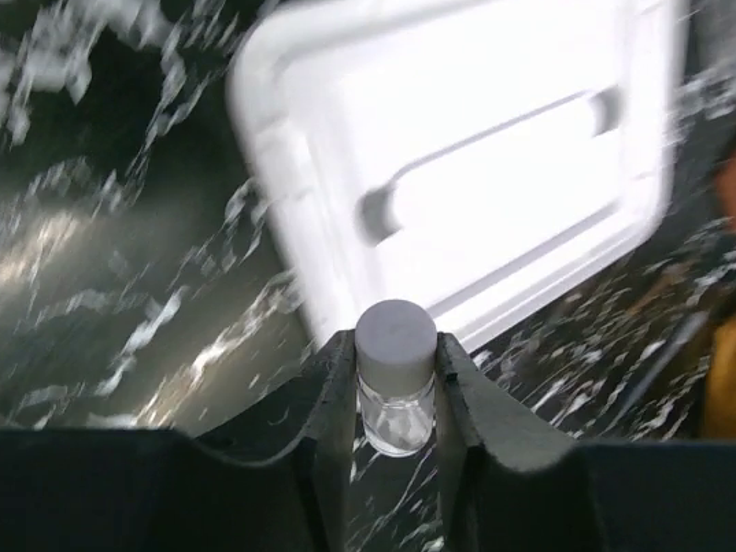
1. side-to-side offset of the white-capped vial seen at (396,334) from fingertips
In centimetres, please. Reply in plain English.
For the fingers to line up with the white-capped vial seen at (396,334), the hand should shift 0.1 centimetres to the right.
